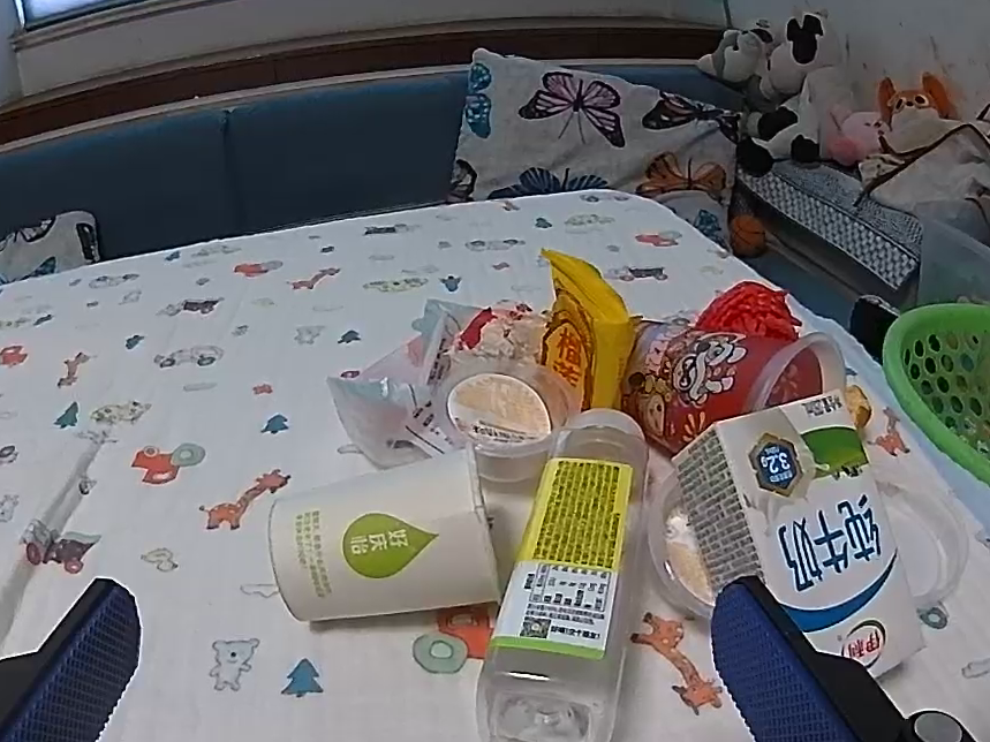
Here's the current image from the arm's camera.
For an arm entering from the left edge of the camera's view, which of the bottle at pixel (558, 638) or the paper cup at pixel (398, 539) is first in line?
[A] the paper cup
[B] the bottle
=> A
After turning this image a quarter turn counterclockwise, is the bottle at pixel (558, 638) above or below the paper cup at pixel (398, 539)?
[A] above
[B] below
=> A
